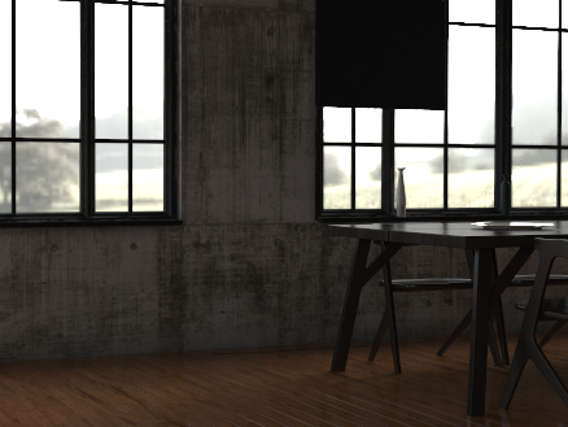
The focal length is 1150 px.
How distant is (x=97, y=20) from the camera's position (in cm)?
847

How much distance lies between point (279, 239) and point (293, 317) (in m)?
0.63

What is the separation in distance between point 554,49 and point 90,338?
4.87 m

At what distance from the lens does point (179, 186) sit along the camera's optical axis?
28.6 feet

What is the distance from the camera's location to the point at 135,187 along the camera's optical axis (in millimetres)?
8636

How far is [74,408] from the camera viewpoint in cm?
654

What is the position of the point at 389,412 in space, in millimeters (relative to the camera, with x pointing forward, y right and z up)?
(6554, 594, -1121)

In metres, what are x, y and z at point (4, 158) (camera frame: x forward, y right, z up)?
(8.19, -2.02, 0.39)

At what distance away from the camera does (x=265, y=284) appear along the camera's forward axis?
9.02m

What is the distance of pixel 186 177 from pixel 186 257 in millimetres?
612

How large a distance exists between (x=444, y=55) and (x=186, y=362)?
349 cm

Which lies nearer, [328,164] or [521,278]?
[521,278]

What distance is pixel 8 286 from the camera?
8131 millimetres

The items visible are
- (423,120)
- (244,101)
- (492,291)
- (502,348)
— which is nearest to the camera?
(492,291)

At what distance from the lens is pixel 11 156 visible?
8.21 metres

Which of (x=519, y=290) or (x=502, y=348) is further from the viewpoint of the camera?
(x=519, y=290)

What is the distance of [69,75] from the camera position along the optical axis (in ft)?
27.5

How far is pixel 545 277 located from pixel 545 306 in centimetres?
27

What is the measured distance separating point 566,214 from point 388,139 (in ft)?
6.05

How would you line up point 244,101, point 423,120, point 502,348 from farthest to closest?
point 423,120
point 244,101
point 502,348

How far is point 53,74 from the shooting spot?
833 centimetres

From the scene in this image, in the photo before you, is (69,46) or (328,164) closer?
(69,46)

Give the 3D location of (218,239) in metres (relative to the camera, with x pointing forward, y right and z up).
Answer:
(8.84, -0.51, -0.20)
